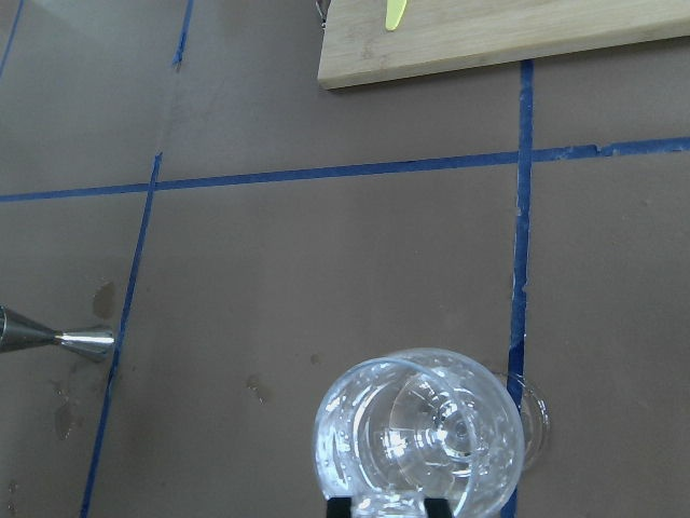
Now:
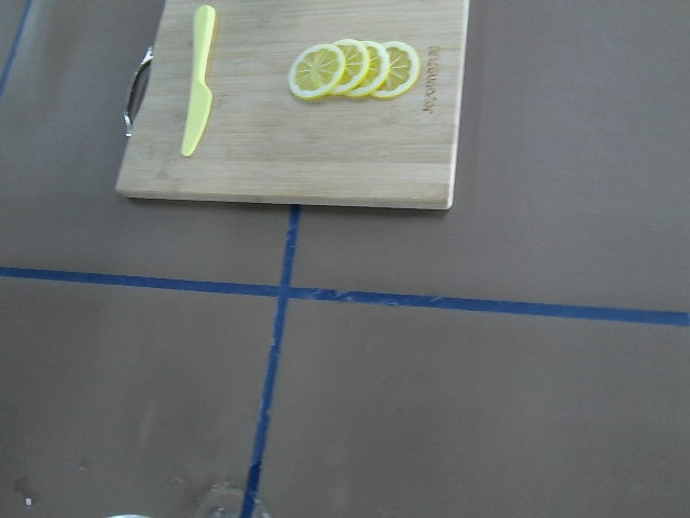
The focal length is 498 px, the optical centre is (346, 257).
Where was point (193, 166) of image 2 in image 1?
[401, 39]
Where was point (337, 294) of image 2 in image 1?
[598, 148]
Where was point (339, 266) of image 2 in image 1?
[594, 117]
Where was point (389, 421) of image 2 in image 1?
out of view
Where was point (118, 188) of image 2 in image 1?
[320, 77]
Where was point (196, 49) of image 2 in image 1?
out of view
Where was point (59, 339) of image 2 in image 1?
[274, 239]
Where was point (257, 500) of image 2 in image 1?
[524, 384]
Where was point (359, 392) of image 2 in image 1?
[644, 255]
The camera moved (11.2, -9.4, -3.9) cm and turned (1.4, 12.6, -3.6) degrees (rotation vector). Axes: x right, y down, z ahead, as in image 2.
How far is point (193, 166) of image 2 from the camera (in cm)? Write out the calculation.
In image 1: (401, 39)
Lens distortion: small
Corrected for the turn = (401, 39) rotated by (-1.4, -12.6, 3.6) degrees = (304, 54)
Disparity in y = 54 - 166 = -112 px
Pixels from centre = 54 - 257 = -203 px
Depth = (focal length * move down - pixels from centre * move ahead) / disparity = (498 * (-9.4) - (-203) * (-3.9)) / (-112) = (-4681.2 - 791.7) / (-112) = -5472.9 / (-112) = 48.9 cm
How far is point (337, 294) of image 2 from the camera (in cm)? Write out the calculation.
In image 1: (598, 148)
Lens distortion: small
Corrected for the turn = (598, 148) rotated by (-1.4, -12.6, 3.6) degrees = (477, 180)
Disparity in x = 477 - 337 = 140 px
Pixels from centre = 477 - 346 = 131 px
Depth = (focal length * move right - pixels from centre * move ahead) / disparity = (498 * 11.2 - 131 * (-3.9)) / 140 = (5577.6 - (-510.9)) / 140 = 6088.5 / 140 = 43.5 cm
